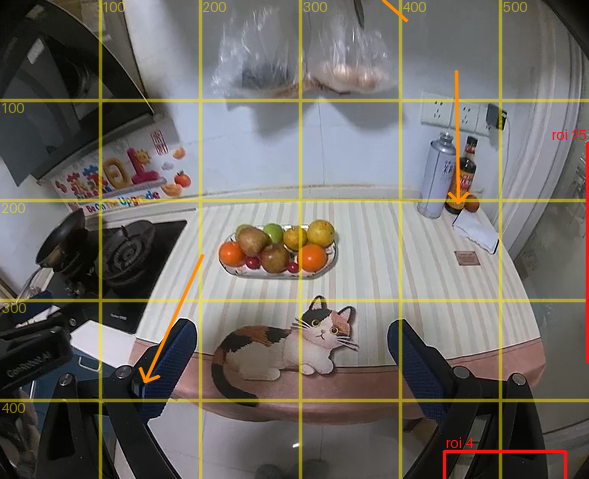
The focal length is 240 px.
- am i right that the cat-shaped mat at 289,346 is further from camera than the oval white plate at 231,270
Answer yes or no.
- No
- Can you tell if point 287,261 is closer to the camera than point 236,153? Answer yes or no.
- Yes
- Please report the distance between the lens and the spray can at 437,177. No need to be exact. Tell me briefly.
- Close to 52 centimetres.
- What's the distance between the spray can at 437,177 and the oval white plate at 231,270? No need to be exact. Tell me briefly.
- ~56 centimetres
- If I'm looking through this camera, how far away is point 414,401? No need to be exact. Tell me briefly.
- 30 centimetres from the camera.
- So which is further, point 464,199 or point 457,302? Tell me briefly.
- Probably point 464,199.
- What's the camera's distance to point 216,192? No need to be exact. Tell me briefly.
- Approximately 73 centimetres.
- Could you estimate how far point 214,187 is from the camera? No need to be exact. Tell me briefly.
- Roughly 72 centimetres from the viewpoint.
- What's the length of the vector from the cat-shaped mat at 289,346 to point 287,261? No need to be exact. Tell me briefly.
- About 18 centimetres, straight-line.
